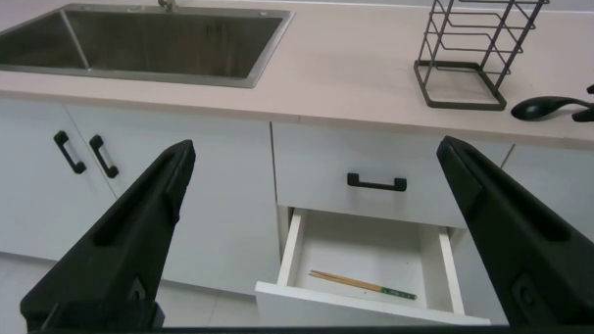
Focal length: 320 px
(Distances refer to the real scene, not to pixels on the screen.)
- straight-line distance the point at (x=382, y=300) to the point at (x=36, y=272): 1175 millimetres
- the point at (x=217, y=32) depth value: 880 millimetres
- the point at (x=36, y=272) depth value: 1117 millimetres
- the point at (x=254, y=316) depth: 976 millimetres
- nearer item, the point at (x=36, y=71) vs the point at (x=407, y=310): the point at (x=407, y=310)
- camera range to the point at (x=376, y=159): 537 millimetres
- measured distance the point at (x=217, y=32) to the point at (x=407, y=310): 803 millimetres
- lens-to-point at (x=382, y=300) distance: 691 millimetres
